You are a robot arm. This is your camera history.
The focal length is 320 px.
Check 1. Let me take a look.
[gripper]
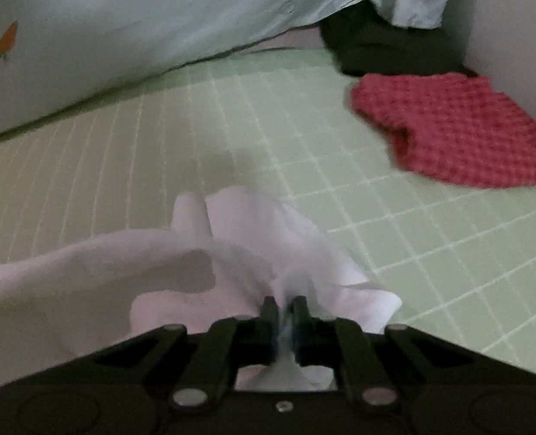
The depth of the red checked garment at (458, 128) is 27 cm.
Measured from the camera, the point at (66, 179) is 31 cm away.
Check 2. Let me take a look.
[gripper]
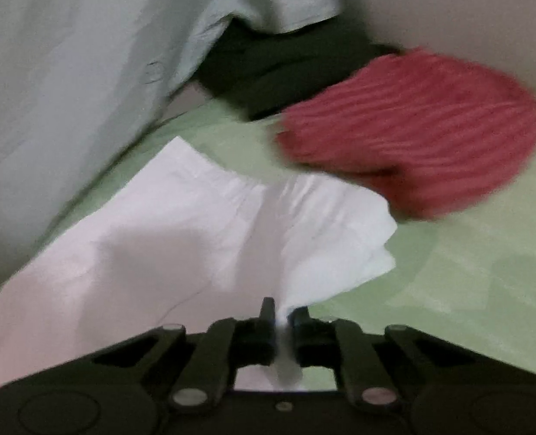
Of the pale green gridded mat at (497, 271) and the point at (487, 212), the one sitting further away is the point at (487, 212).
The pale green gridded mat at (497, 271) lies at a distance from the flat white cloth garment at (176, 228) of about 24 cm.
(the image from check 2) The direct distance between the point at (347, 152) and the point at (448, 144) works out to 7 cm.
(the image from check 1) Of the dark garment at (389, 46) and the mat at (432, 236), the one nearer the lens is the mat.
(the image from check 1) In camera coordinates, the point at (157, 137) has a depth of 34 cm.
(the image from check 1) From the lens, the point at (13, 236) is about 25 cm away.
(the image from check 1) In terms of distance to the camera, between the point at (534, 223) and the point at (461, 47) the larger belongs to the point at (461, 47).
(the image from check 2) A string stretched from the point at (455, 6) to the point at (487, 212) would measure 29 cm.
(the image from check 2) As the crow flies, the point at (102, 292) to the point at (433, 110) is 31 cm.
